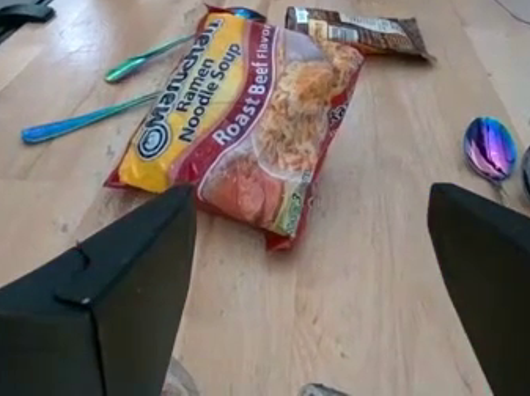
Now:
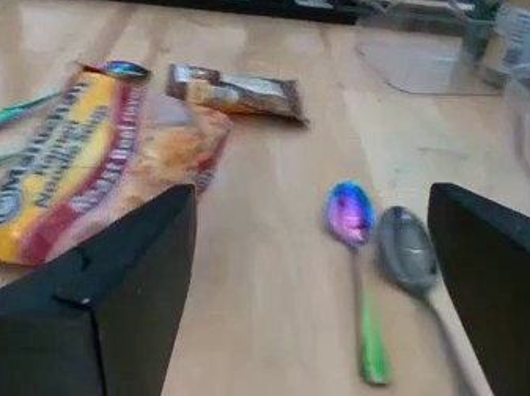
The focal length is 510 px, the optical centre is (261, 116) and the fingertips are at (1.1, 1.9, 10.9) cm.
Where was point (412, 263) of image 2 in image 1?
out of view
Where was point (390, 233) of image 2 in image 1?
out of view
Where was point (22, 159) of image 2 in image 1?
[164, 97]
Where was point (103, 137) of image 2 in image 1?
[238, 74]
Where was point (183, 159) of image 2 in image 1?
[317, 93]
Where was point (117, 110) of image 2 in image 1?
[249, 48]
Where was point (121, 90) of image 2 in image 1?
[252, 28]
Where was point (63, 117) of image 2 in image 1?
[199, 56]
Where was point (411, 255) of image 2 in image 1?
out of view
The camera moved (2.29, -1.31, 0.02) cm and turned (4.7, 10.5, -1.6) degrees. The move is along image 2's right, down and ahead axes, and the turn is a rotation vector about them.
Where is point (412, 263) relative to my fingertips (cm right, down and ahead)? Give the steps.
Same point in image 1: out of view, so can't triangulate
Depth by eye: about 28.9 cm
Right of the camera = (x - centre x) * depth / focal length = (412 - 261) * 28.9 / 510 = 8.6 cm
Down from the camera = (y - centre y) * depth / focal length = (263 - 116) * 28.9 / 510 = 8.3 cm
From the fingertips = (right, down, depth) - fingertips = (8.6, 8.3, 28.9) - (1.1, 1.9, 10.9) = (7.5, 6.4, 18.0) cm
Between the fingers? no
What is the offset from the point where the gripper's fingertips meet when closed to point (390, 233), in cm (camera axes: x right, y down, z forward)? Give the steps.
Same point in image 1: out of view, so can't triangulate
Depth by eye: about 30.4 cm
Right of the camera = (x - centre x) * depth / focal length = (390 - 261) * 30.4 / 510 = 7.7 cm
Down from the camera = (y - centre y) * depth / focal length = (233 - 116) * 30.4 / 510 = 7.0 cm
From the fingertips = (right, down, depth) - fingertips = (7.7, 7.0, 30.4) - (1.1, 1.9, 10.9) = (6.6, 5.1, 19.5) cm
Between the fingers? no
